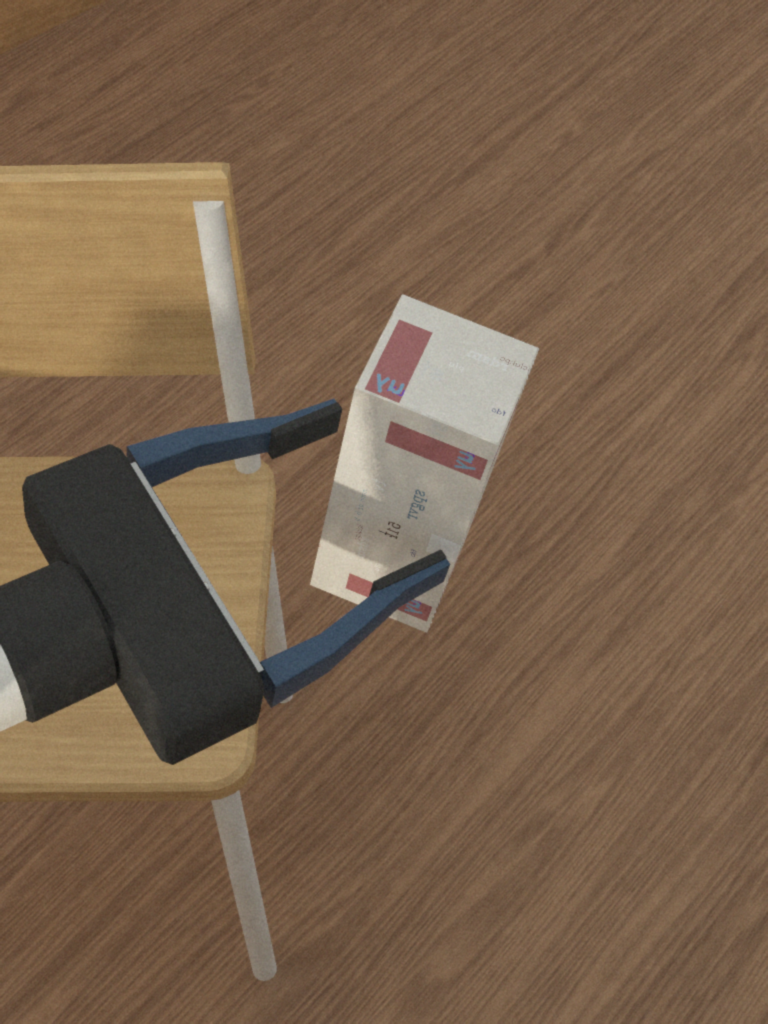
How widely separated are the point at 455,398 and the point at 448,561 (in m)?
0.095

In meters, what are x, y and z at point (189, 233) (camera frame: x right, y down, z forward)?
(-0.180, -0.258, 1.376)

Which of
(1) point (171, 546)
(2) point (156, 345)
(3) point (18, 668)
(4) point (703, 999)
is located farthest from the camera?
(4) point (703, 999)

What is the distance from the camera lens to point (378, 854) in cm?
182.2

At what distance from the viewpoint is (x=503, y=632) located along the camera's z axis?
2.029 m

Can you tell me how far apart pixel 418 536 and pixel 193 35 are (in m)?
2.457

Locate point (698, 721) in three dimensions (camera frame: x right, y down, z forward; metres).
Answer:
(0.409, 0.273, 1.930)

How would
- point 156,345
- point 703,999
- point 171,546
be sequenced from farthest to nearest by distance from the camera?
1. point 703,999
2. point 156,345
3. point 171,546

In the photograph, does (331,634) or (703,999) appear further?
(703,999)

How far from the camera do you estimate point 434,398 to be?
699mm

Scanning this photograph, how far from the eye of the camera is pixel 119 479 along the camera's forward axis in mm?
732

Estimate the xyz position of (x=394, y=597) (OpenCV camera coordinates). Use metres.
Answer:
(0.005, 0.042, 0.737)

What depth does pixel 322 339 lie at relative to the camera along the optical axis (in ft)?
7.915

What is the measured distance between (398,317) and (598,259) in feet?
6.108

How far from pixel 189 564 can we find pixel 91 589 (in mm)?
48

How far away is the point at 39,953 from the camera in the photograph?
175.3 cm

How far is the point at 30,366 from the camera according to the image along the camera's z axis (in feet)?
4.957

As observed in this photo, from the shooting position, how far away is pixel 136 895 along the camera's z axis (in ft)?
5.896

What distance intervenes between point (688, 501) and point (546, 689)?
1.296 feet

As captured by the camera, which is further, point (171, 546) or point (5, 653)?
point (171, 546)

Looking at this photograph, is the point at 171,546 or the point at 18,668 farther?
the point at 171,546

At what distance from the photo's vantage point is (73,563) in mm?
706

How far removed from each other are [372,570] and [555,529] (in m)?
1.350
